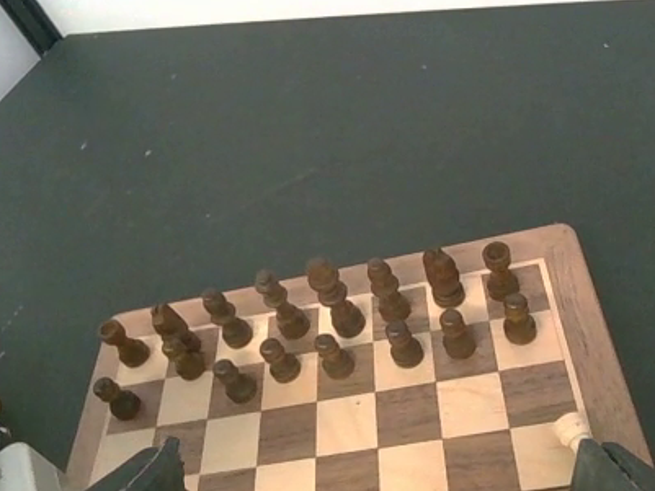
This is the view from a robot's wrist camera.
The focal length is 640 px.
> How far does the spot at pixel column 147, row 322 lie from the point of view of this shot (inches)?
roughly 15.7 in
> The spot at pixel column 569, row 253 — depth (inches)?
roughly 12.9 in
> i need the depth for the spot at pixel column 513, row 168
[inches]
roughly 16.3 in
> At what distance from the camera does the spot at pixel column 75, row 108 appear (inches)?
roughly 26.4 in
